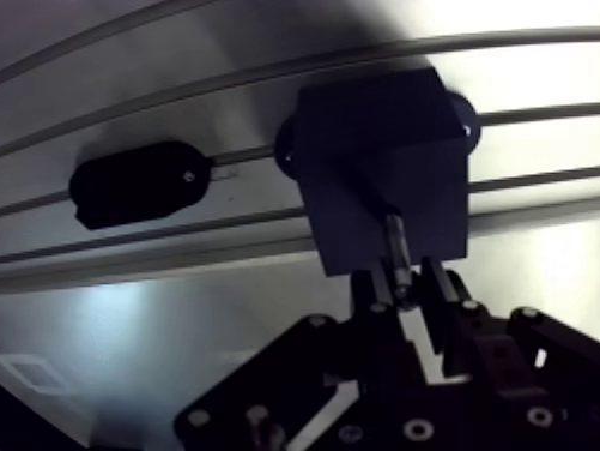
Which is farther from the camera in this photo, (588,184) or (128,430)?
(128,430)

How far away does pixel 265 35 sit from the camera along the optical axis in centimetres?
22.1

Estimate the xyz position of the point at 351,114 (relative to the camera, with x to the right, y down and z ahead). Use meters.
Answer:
(0.024, -0.052, 0.210)

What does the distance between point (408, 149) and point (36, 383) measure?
1.838ft

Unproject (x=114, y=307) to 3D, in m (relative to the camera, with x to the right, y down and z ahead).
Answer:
(-0.162, 0.071, 0.372)

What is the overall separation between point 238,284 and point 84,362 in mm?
243

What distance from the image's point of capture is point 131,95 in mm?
248

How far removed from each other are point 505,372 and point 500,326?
30 millimetres

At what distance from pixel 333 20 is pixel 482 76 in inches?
3.39

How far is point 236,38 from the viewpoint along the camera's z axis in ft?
0.73

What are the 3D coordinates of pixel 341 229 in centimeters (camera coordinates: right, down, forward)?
(1.9, 0.2, 21.4)

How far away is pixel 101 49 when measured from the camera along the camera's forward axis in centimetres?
22.8

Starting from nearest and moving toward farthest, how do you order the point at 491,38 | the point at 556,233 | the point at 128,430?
the point at 491,38
the point at 556,233
the point at 128,430

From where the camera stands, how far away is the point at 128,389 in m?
0.48

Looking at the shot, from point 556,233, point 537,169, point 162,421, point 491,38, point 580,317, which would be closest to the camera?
point 491,38

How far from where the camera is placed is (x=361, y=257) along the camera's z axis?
225 mm

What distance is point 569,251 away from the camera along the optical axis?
0.30 metres

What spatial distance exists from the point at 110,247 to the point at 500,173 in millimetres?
287

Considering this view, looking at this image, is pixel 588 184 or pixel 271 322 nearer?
pixel 588 184

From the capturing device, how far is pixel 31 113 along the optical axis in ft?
0.84

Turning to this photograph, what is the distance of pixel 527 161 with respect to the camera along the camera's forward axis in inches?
10.31

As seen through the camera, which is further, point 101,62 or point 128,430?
point 128,430

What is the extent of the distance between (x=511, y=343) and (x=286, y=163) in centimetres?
18.1
